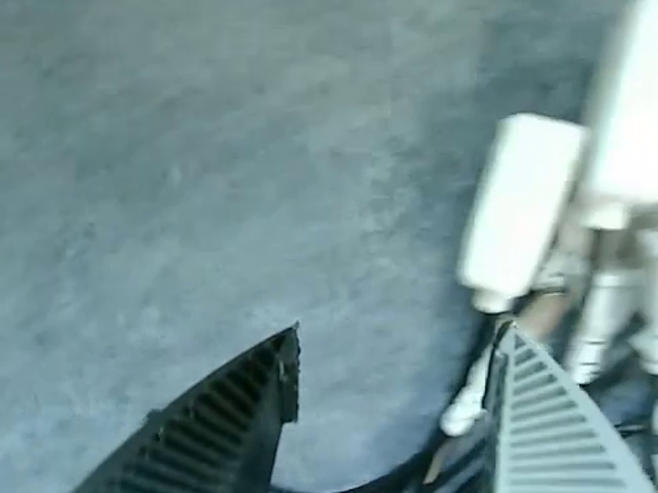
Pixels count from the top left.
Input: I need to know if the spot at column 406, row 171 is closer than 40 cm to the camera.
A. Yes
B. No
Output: A. Yes
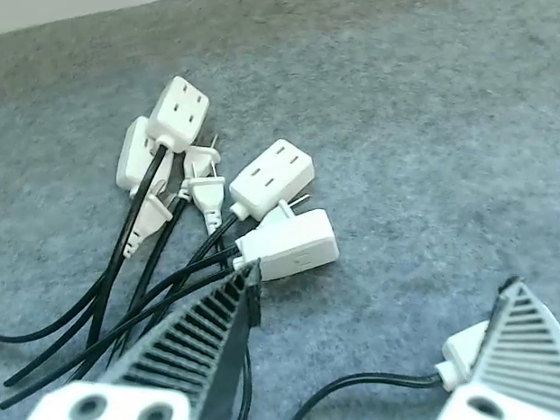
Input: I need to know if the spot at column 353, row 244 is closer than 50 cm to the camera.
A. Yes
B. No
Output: A. Yes
